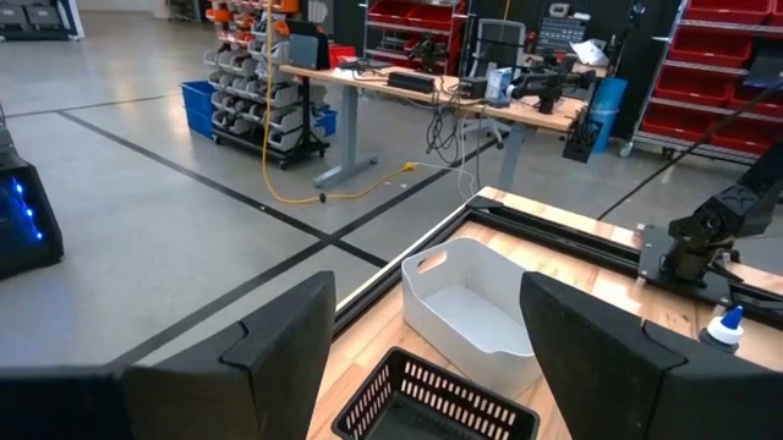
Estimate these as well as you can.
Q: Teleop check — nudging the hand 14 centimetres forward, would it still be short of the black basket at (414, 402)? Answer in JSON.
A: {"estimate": true}
